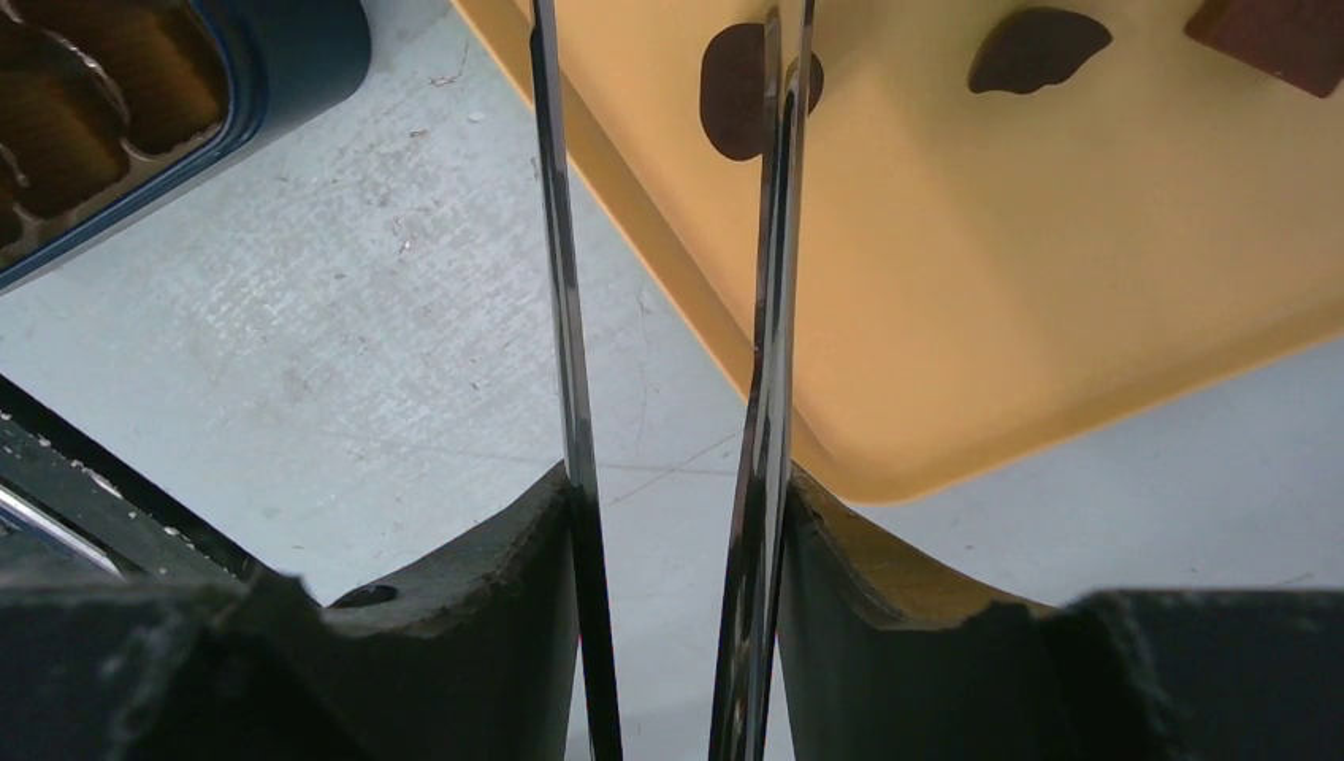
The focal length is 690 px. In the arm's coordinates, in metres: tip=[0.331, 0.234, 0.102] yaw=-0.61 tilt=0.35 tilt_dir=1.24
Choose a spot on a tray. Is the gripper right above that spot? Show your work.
Tray: pixel (1070, 254)
Where the gripper would land: (703, 298)
Error right in the image ≈ 0.113 m
Error up in the image ≈ 0.016 m
Image right, in the arm's axes = (cos(yaw), sin(yaw)) = (cos(-0.61), sin(-0.61)) = (0.820, -0.573)
Image up, in the arm's axes = (-sin(yaw), cos(yaw)) = (0.573, 0.820)
Move = error right * image right + error up * image up = 0.113 * (0.820, -0.573) + 0.016 * (0.573, 0.820) = (0.102, -0.052) m
New position = tip + move = (0.331, 0.234) + (0.102, -0.052) = (0.433, 0.182) m
Length of the move = sqrt(0.102^2 + (-0.052)^2) = 0.114 m
Lined up (within 0.02 m)? 0.114 >= 0.02, so no
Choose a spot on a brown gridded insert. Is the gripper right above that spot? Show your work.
Brown gridded insert: pixel (114, 83)
Where the gripper would land: (703, 298)
Error right in the image ≈ -0.143 m
Error up in the image ≈ 0.071 m
Image right, in the arm's axes = (cos(yaw), sin(yaw)) = (cos(-0.61), sin(-0.61)) = (0.820, -0.573)
Image up, in the arm's axes = (-sin(yaw), cos(yaw)) = (0.573, 0.820)
Move = error right * image right + error up * image up = -0.143 * (0.820, -0.573) + 0.071 * (0.573, 0.820) = (-0.077, 0.140) m
New position = tip + move = (0.331, 0.234) + (-0.077, 0.140) = (0.254, 0.374) m
Length of the move = sqrt((-0.077)^2 + 0.140^2) = 0.160 m
Lined up (within 0.02 m)? 0.160 >= 0.02, so no
